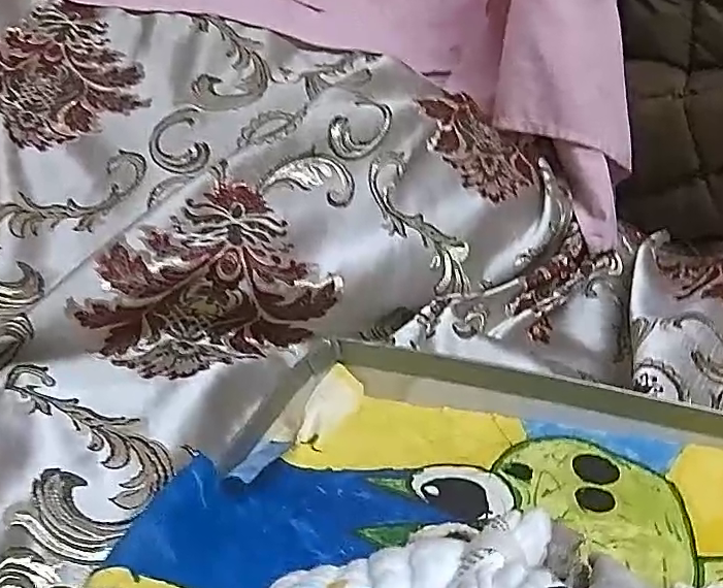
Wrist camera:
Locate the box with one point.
x=613, y=390
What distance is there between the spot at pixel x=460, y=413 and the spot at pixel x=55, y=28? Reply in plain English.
I'd say 46.5 centimetres.
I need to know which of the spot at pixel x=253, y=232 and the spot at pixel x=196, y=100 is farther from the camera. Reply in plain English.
My answer is the spot at pixel x=196, y=100.
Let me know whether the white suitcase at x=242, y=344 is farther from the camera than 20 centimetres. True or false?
I can't see the white suitcase here.
